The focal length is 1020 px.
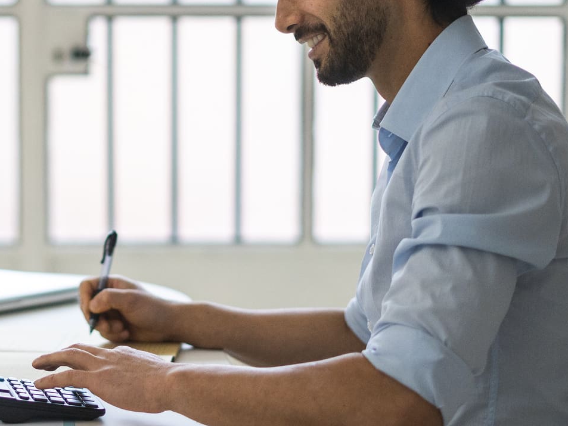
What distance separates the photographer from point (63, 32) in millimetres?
3415

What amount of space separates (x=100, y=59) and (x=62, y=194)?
49 centimetres

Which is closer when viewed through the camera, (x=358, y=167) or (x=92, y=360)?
(x=92, y=360)

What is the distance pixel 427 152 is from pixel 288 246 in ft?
7.83

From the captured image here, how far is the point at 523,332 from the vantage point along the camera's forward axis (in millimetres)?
1193

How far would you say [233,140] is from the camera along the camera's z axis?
11.9 ft

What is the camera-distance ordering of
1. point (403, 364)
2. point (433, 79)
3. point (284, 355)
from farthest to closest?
1. point (284, 355)
2. point (433, 79)
3. point (403, 364)

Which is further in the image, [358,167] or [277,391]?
[358,167]

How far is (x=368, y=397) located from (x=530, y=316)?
9.5 inches

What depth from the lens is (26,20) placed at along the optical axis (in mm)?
3386

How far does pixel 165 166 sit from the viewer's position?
3608 millimetres

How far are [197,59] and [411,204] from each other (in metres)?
2.41

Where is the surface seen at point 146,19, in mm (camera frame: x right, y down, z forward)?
(-475, -671, 3523)

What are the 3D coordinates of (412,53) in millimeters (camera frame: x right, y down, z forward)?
(174, -219, 1433)

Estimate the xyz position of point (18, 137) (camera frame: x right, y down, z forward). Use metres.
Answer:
(-0.91, -0.26, 3.43)

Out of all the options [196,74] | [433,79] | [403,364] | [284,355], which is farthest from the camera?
[196,74]

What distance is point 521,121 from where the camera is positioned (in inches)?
45.4

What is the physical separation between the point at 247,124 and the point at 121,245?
2.02 feet

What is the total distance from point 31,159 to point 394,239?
2.36 m

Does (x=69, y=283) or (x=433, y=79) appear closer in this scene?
(x=433, y=79)

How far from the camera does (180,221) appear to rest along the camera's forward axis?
3.64m

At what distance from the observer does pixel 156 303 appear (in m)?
1.56

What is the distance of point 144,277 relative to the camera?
11.4ft
